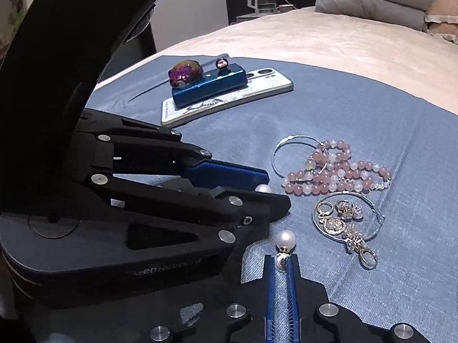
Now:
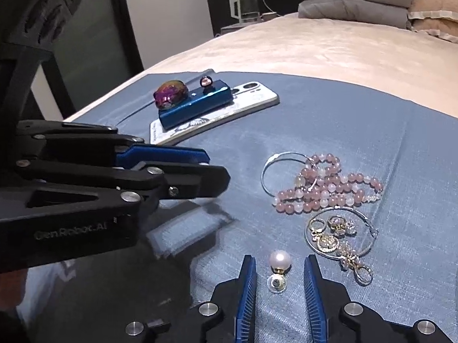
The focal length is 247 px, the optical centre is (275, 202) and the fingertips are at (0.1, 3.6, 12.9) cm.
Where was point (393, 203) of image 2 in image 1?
[401, 193]
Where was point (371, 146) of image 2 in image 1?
[382, 137]
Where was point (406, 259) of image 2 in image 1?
[410, 248]
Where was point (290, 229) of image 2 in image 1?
[298, 210]
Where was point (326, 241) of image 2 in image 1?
[333, 223]
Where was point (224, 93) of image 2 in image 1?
[239, 76]
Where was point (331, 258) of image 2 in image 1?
[337, 241]
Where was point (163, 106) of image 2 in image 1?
[177, 84]
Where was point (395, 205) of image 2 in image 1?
[402, 195]
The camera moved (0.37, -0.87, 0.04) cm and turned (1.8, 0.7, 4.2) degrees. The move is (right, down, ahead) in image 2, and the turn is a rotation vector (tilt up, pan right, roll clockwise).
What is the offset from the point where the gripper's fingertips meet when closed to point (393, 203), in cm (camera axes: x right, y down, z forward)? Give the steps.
In image 1: (401, 193)
Lens distortion: too large to triangulate
Estimated depth ≈ 16.2 cm
Right of the camera ≈ 8.5 cm
Down from the camera ≈ 0.1 cm
From the fingertips = (right, down, depth) − fingertips = (8.5, 0.1, 16.2) − (0.1, 3.6, 12.9) = (8.4, -3.5, 3.3) cm
Between the fingers? no
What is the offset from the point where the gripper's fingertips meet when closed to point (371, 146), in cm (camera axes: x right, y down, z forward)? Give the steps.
In image 1: (382, 137)
Lens distortion: too large to triangulate
Estimated depth ≈ 20.6 cm
Right of the camera ≈ 8.7 cm
Down from the camera ≈ -5.0 cm
From the fingertips = (right, down, depth) − fingertips = (8.7, -5.0, 20.6) − (0.1, 3.6, 12.9) = (8.6, -8.6, 7.7) cm
Between the fingers? no
